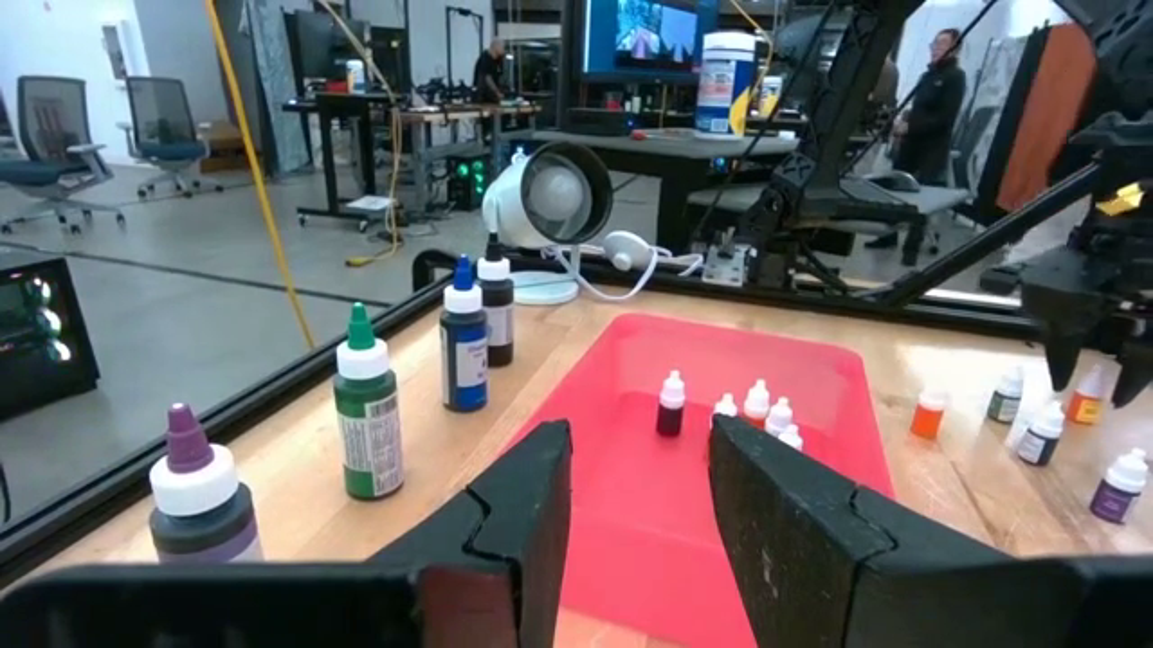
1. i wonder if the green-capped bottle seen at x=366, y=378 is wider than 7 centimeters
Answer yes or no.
No.
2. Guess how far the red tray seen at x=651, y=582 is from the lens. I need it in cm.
Close to 26 centimeters.
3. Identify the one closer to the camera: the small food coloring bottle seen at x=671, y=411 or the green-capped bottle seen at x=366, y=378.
Looks like the green-capped bottle.
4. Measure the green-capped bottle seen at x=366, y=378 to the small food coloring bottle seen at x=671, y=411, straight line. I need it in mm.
It's about 212 millimeters.
